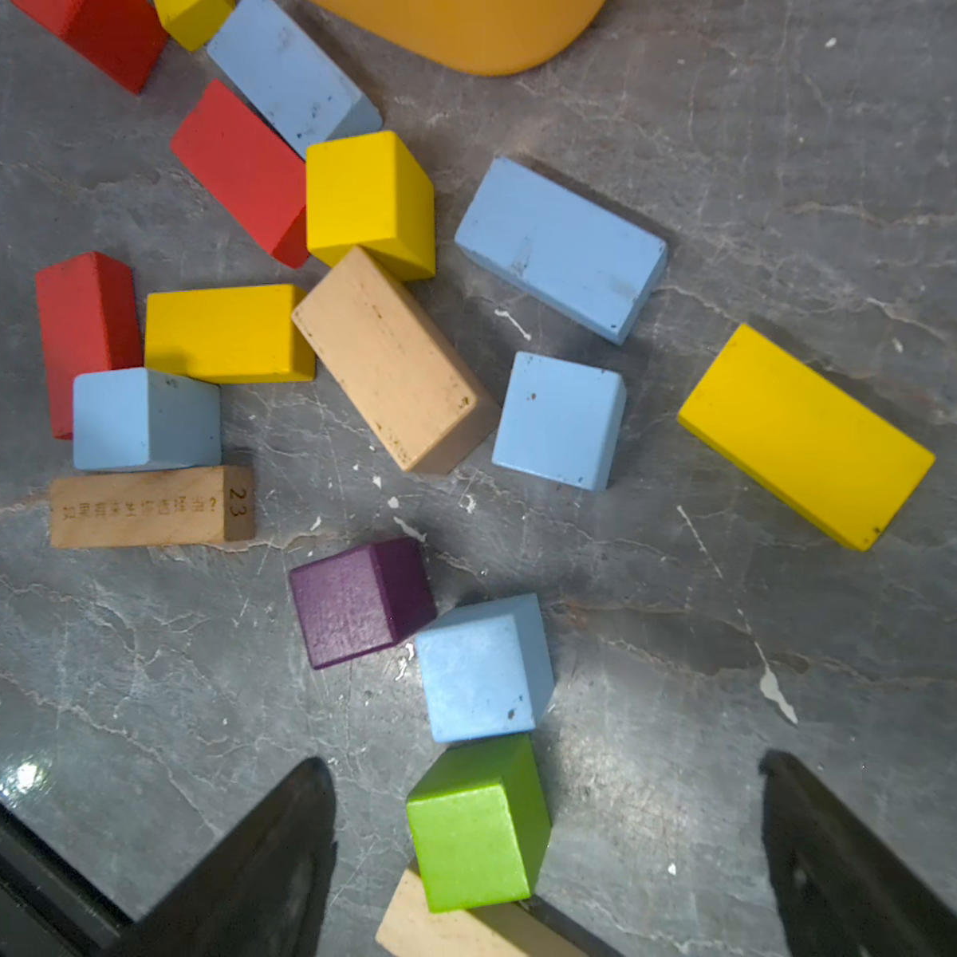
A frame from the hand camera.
Query: From the camera's viewpoint, would 'go left of the yellow brick seen at x=814, y=446' be a good hint for finding the blue block seen at x=485, y=663? Format: JSON
Result: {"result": "yes"}
Query: If this image were split down the middle into two tiles, which tile would lack the yellow brick seen at x=814, y=446, right or left? Format: JSON
Result: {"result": "left"}
